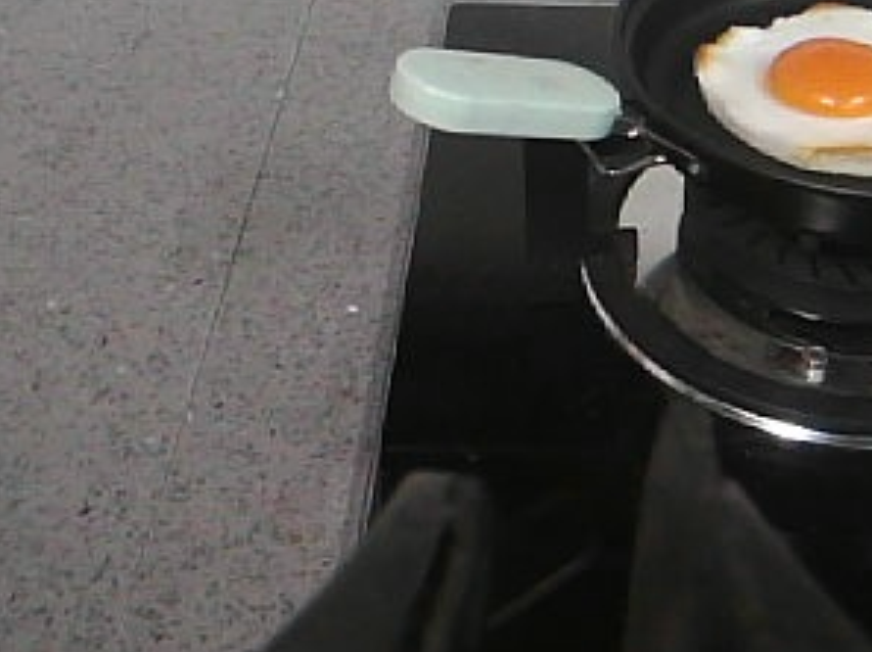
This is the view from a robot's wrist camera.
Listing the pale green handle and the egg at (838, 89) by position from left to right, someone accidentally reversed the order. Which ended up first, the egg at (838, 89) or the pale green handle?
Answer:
the egg
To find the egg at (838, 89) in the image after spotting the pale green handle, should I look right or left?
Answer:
right
